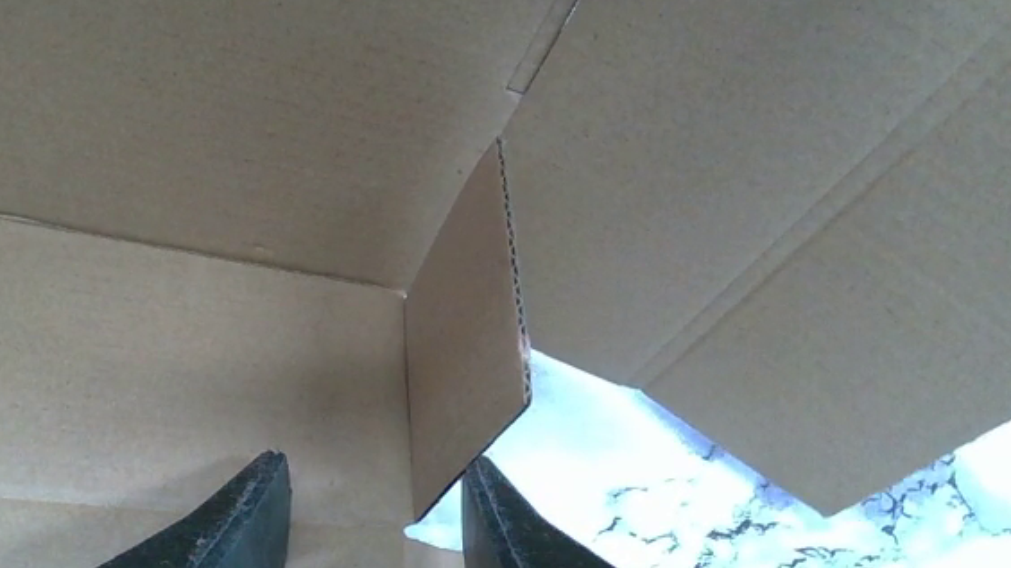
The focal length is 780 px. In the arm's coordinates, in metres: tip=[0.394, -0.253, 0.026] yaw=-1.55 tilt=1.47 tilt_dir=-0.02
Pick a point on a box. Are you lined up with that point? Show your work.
Box: at (67, 257)
Where the gripper would land, going straight down: (348, 498)
Gap right in the picture ≈ -0.064 m
Gap up in the picture ≈ 0.042 m
Picture right, in the arm's axes = (cos(yaw), sin(yaw)) = (cos(-1.55), sin(-1.55)) = (0.021, -1.000)
Picture up, in the arm's axes = (-sin(yaw), cos(yaw)) = (1.000, 0.021)
Move = gap right × picture right + gap up × picture up = -0.064 × (0.021, -1.000) + 0.042 × (1.000, 0.021) = (0.041, 0.065) m
New position = tip + move = (0.394, -0.253) + (0.041, 0.065) = (0.435, -0.188) m
Length of the move = √(0.041² + 0.065²) = 0.077 m
Lined up (within 0.02 m)? 0.077 ≥ 0.02, so no
